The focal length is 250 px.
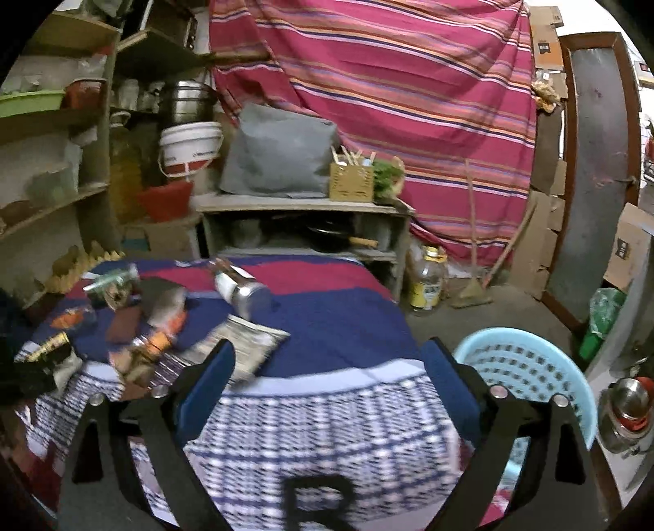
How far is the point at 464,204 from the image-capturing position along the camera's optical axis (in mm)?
1240

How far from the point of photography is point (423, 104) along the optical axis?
99.8 centimetres

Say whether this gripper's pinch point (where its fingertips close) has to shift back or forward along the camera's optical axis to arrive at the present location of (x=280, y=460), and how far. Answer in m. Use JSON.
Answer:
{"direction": "forward", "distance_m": 0.042}

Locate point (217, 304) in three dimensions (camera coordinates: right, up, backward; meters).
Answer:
(-0.184, -0.060, -0.387)

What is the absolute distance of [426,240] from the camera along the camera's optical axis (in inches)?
51.62

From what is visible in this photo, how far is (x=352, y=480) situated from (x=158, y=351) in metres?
0.267

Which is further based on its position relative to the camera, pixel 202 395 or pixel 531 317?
pixel 531 317

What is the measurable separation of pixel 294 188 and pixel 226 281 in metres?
0.609

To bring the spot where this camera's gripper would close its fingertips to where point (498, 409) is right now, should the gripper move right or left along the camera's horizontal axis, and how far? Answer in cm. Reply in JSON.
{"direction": "right", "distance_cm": 5.0}

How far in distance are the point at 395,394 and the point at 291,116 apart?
91.4 cm

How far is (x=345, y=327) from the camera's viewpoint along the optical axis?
1.117 ft

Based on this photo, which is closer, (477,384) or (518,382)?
(477,384)

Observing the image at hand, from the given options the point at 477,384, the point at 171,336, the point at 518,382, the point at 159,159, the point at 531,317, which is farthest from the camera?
the point at 531,317

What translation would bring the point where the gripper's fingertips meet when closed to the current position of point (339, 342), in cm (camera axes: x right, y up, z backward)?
(1.4, -5.9, -18.5)

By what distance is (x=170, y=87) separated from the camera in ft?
2.328

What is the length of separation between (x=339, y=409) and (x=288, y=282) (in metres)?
0.263

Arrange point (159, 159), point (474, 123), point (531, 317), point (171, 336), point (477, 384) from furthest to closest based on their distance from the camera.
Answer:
point (531, 317) > point (474, 123) > point (159, 159) > point (171, 336) > point (477, 384)

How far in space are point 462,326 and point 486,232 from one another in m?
0.612

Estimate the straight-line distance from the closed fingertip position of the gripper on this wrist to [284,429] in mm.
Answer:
144

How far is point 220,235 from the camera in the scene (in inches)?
36.57

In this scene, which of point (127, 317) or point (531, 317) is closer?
point (127, 317)

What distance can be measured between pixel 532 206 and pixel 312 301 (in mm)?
1654

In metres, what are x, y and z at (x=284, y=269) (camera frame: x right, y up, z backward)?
(-0.083, -0.002, -0.478)

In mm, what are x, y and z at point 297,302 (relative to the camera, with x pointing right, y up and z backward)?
(-48, -54, -395)

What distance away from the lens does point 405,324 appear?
1.182 feet

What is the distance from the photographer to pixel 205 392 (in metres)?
0.075

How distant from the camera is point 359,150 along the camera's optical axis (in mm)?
1099
